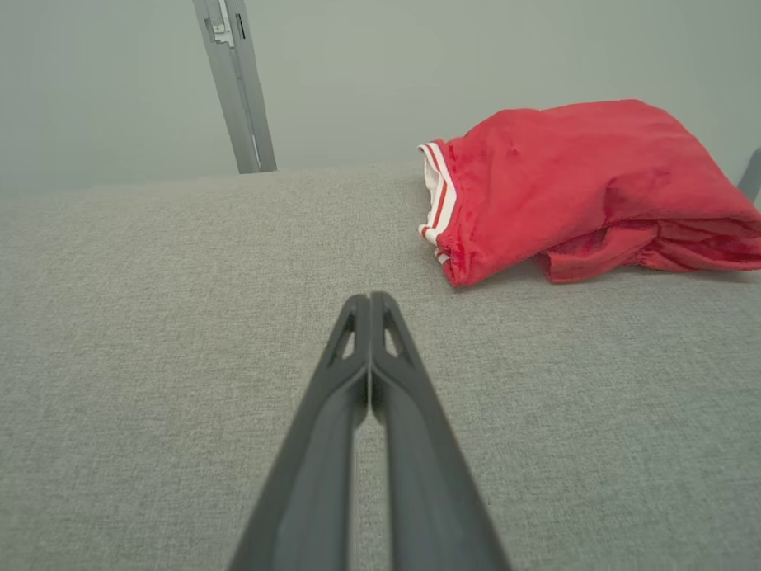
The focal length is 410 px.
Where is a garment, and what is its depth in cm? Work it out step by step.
Position in the image: (587, 187)
Endpoints: (431, 202), (729, 182)
Size in pixels = √((729 - 431)² + (202 - 182)²) = 299 px
Real size ≈ 18.5 cm
Depth = focal length × real size / size in pixels = 410 × 18.5 / 299 = 25.4 cm
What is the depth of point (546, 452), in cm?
17.9
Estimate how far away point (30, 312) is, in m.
0.27
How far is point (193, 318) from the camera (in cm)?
25.5
